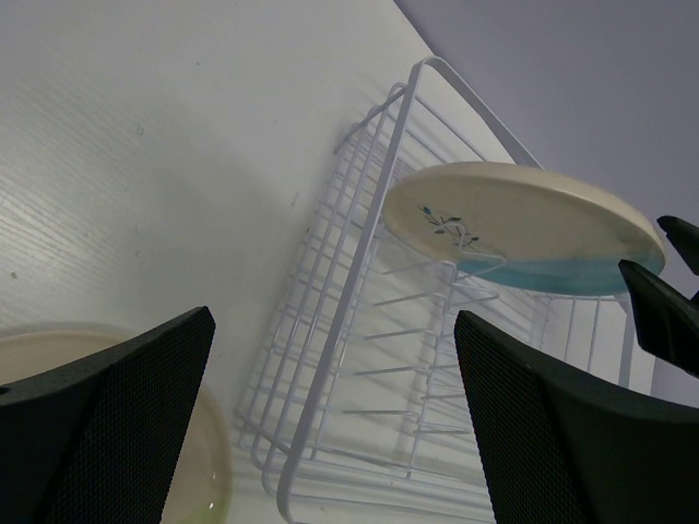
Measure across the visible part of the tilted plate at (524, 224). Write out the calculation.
Actual size ≈ 18.6 cm
Edge pixels: (386, 193), (664, 262)
Apparent size = sqrt((664 - 386)^2 + (262 - 193)^2) = 286 px
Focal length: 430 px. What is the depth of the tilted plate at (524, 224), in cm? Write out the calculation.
Distance from the camera = focal length * actual size / apparent size = 430 * 18.6 / 286 = 28.0 cm
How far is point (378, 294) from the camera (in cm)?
40.1
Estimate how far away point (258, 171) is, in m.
0.330
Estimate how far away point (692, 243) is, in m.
0.276
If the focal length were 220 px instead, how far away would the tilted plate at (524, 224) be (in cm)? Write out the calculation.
Distance from the camera = focal length * actual size / apparent size = 220 * 18.6 / 286 = 14.3 cm
